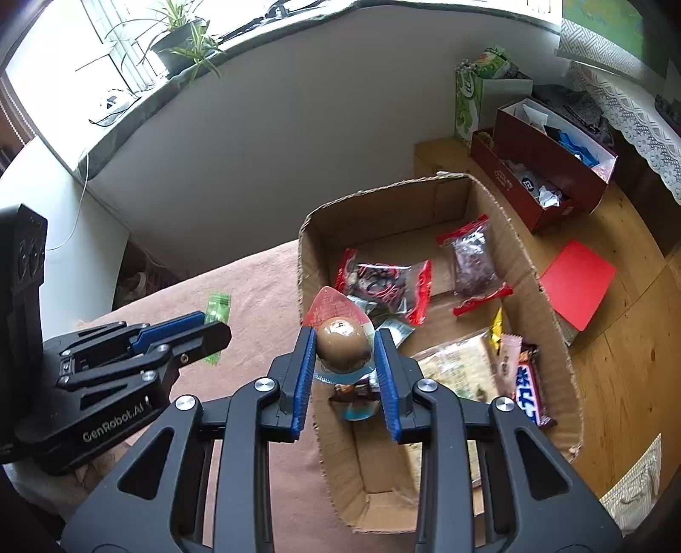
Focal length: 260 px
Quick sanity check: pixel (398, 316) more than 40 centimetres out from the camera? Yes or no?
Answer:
No.
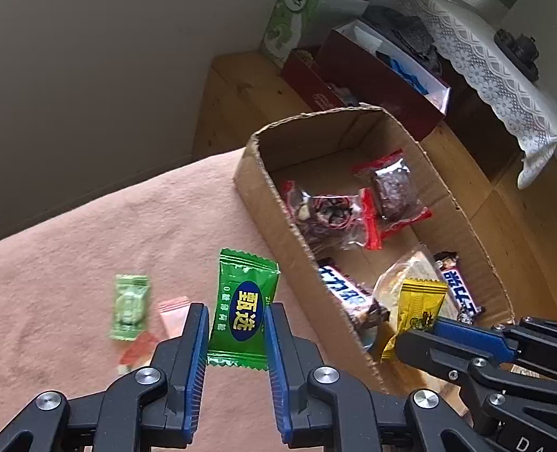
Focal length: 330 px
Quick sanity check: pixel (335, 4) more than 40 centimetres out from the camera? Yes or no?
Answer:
Yes.
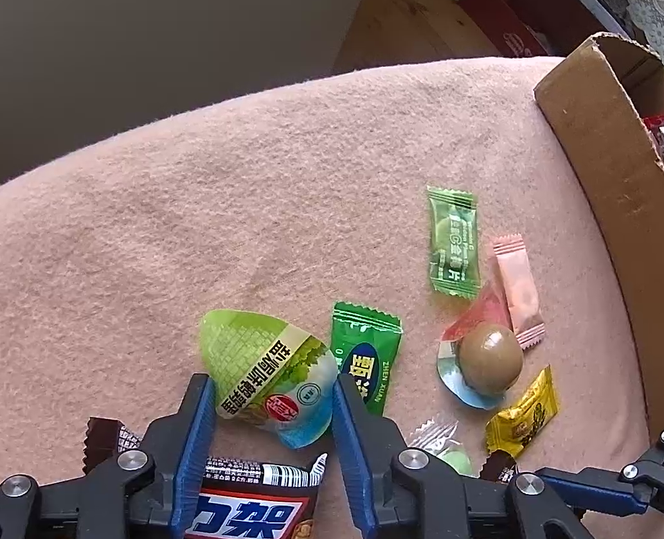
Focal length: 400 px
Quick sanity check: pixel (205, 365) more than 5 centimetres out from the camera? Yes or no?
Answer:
Yes.
